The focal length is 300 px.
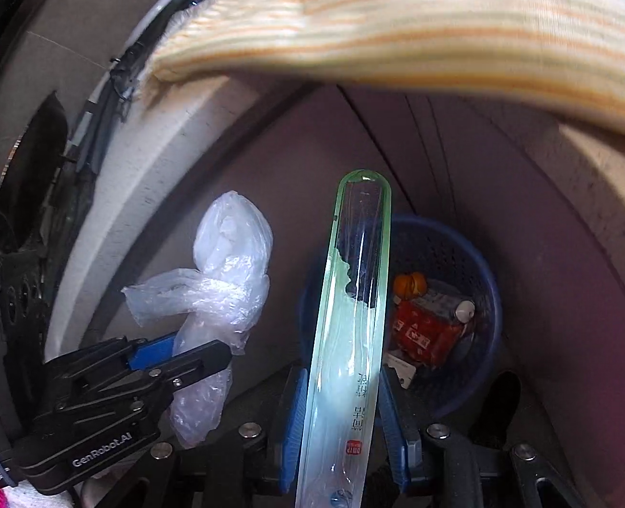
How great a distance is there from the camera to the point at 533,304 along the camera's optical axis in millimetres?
265

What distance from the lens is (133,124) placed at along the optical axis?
24.7cm

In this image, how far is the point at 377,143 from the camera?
29.6cm

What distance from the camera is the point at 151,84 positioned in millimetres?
202

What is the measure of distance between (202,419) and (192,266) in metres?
0.204

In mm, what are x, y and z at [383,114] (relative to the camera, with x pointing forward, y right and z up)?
(264, 67, 141)

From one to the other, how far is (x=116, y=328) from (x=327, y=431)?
34.2 cm

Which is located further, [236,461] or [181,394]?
[181,394]

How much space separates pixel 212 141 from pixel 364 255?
13.9 cm

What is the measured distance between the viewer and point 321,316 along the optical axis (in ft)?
0.429

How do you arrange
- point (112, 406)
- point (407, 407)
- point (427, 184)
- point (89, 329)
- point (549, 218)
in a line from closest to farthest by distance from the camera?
point (407, 407) → point (112, 406) → point (549, 218) → point (89, 329) → point (427, 184)

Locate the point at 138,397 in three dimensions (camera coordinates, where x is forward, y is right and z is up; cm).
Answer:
(11.0, -8.5, -6.4)

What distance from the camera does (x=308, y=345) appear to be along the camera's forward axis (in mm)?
367

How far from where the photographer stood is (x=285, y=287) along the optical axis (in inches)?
18.60

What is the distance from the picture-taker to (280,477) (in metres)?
0.058

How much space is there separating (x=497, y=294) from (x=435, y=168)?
182 millimetres

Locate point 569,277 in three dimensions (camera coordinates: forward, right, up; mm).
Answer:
(145, 174, -9)

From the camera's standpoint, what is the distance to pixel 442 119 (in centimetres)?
21.4

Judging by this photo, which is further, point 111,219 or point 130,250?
point 130,250

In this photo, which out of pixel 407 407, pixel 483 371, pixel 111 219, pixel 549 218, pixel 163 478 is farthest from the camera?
pixel 483 371

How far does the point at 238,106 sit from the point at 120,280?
0.223 meters

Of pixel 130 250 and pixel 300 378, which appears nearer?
pixel 300 378

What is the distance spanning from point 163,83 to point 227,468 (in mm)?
304
